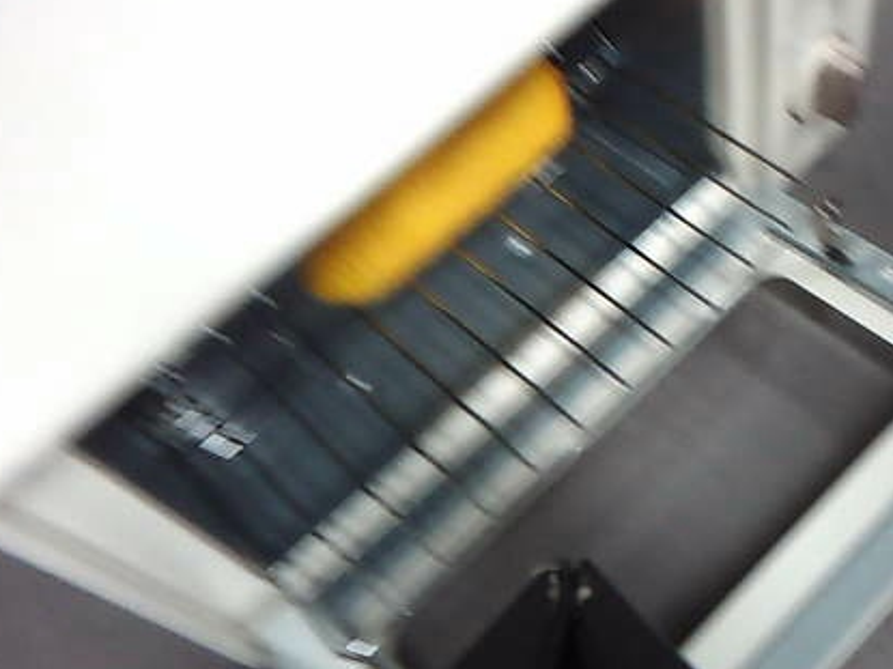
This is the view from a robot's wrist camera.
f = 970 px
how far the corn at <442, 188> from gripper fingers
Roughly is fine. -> The corn at <442, 188> is located 26 cm from the end effector's fingertips.
